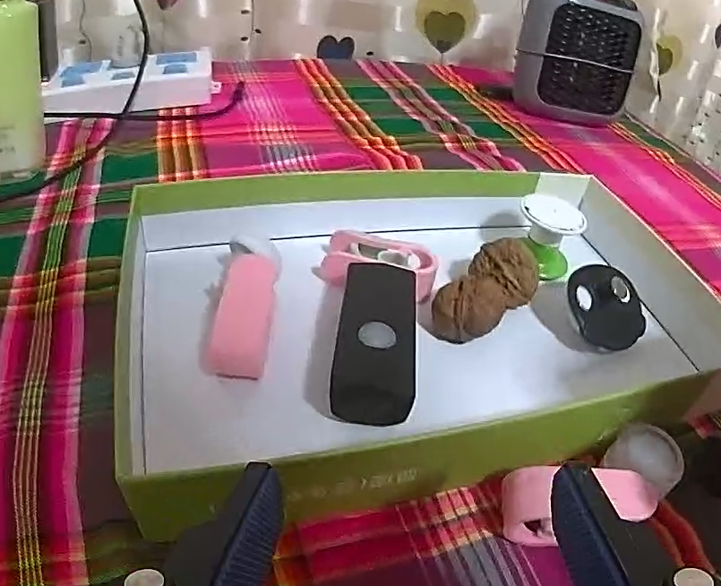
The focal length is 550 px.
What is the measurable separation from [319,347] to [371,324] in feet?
0.10

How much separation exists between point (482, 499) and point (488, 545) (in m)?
0.02

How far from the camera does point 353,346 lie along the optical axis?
0.593 ft

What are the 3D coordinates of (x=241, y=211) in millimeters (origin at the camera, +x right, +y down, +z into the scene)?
(-54, -37, 245)

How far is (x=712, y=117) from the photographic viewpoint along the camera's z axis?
2.627 ft

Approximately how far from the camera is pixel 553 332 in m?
0.23

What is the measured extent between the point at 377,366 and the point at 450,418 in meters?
0.04

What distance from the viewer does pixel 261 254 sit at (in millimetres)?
210

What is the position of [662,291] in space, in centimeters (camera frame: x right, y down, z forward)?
(14.8, -0.3, 24.4)

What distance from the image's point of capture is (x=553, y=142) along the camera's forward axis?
0.42 meters

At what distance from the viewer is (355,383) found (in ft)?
0.55

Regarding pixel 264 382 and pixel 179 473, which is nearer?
pixel 179 473

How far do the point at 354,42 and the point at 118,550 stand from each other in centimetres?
53.6

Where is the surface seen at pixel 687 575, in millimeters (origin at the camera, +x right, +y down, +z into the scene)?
(50, 43, 66)

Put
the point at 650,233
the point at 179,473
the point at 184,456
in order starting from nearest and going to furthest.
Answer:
the point at 179,473
the point at 184,456
the point at 650,233

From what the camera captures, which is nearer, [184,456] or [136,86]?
[184,456]

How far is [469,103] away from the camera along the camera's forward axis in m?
0.47

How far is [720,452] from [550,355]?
101mm

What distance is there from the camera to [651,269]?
0.25 m

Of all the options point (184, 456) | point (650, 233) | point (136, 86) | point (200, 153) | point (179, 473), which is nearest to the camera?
point (179, 473)

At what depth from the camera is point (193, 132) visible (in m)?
0.35

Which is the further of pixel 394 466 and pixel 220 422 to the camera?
pixel 220 422

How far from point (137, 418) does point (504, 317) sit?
0.15m
